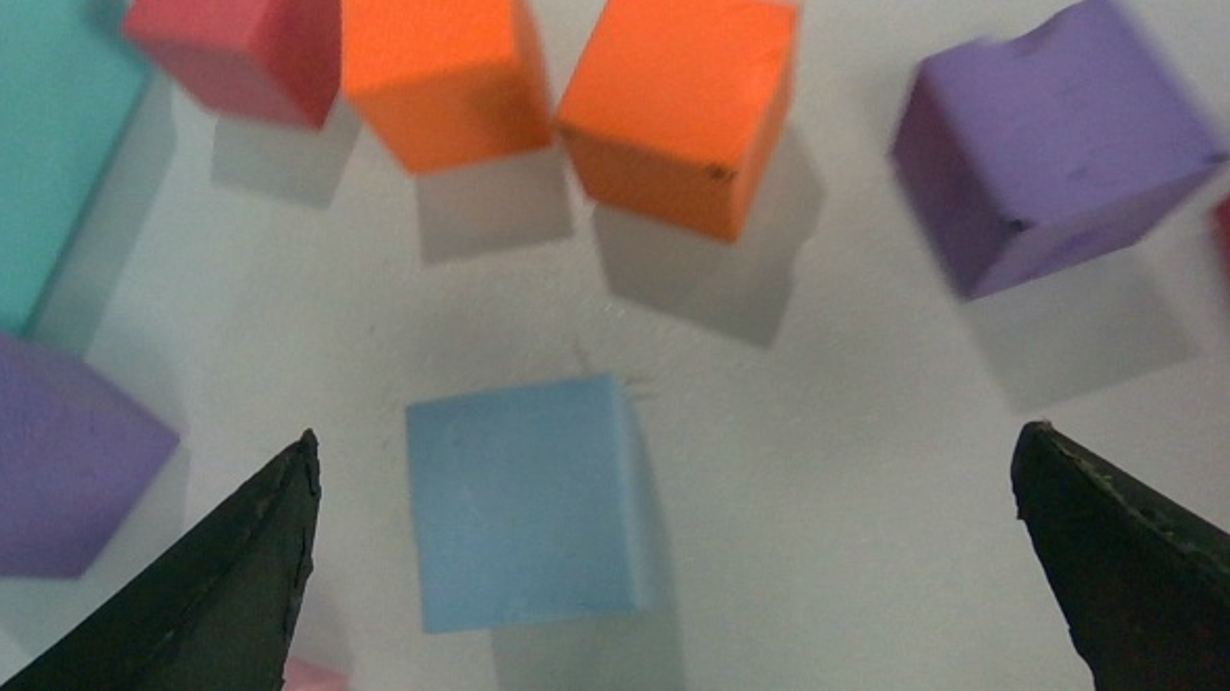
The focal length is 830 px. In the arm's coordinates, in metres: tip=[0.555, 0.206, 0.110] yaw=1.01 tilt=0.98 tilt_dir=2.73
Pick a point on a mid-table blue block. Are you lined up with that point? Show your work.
Mid-table blue block: pixel (527, 474)
Spot straight below the gripper: (708, 576)
Offset right in the picture: about -0.042 m
Offset up in the picture: about 0.020 m
Picture right, in the arm's axes = (cos(yaw), sin(yaw)) = (cos(1.01), sin(1.01)) = (0.532, 0.847)
Picture up, in the arm's axes = (-sin(yaw), cos(yaw)) = (-0.847, 0.532)
Move = offset right * picture right + offset up * picture up = -0.042 * (0.532, 0.847) + 0.020 * (-0.847, 0.532) = (-0.039, -0.025) m
New position = tip + move = (0.555, 0.206) + (-0.039, -0.025) = (0.516, 0.181) m
Distance to move = sqrt((-0.039)^2 + (-0.025)^2) = 0.046 m
Lined up (within 0.02 m)? 0.046 >= 0.02, so no
